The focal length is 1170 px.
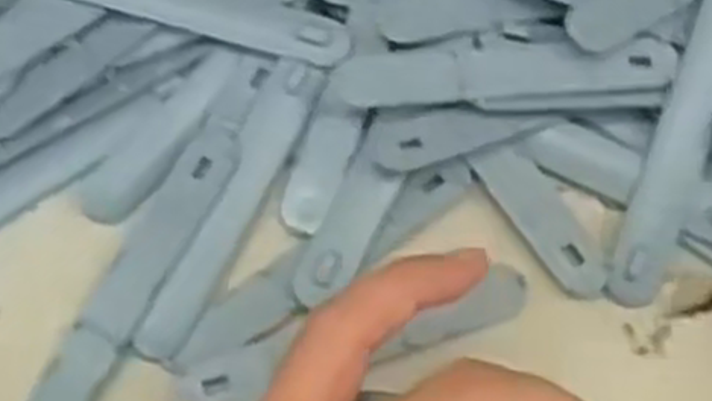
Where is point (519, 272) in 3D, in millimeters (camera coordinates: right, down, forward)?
(45, 20, 321)

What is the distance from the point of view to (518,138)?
0.33m

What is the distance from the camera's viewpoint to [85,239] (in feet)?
1.06

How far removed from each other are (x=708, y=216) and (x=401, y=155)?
0.09 m

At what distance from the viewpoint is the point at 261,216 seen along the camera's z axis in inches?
12.85

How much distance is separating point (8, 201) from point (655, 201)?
178 mm

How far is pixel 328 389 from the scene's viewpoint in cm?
25.0

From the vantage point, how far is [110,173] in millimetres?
328

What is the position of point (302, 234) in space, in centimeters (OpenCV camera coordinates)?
(-1.5, 0.9, 32.4)

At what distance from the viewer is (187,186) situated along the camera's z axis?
1.059 ft

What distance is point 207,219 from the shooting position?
32.1 centimetres

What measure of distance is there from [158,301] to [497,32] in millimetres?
121

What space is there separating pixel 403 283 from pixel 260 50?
100mm

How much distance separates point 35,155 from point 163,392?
77 mm

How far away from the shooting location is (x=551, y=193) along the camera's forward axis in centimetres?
32.7

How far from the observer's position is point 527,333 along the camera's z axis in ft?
1.04

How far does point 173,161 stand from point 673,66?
14.2 centimetres

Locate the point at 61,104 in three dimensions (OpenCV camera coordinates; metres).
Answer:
(-0.084, -0.028, 0.334)
